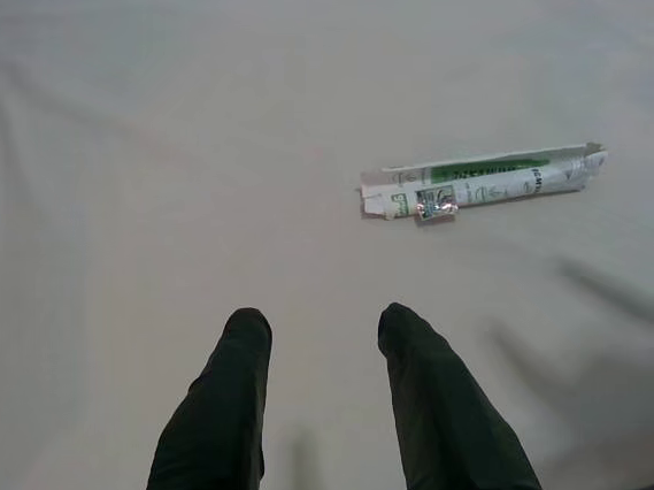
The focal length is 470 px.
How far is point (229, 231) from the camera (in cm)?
30.2
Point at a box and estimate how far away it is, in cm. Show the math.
Location: (481, 180)
Opposite edges: (362, 199), (597, 170)
Size in the image = sqrt((597 - 362)^2 + (199 - 170)^2) = 237 px
Actual size: about 13.6 cm
Depth = focal length * actual size / size in the image = 470 * 13.6 / 237 = 27.0 cm
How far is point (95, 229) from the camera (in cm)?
32.8
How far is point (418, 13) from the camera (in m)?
0.40
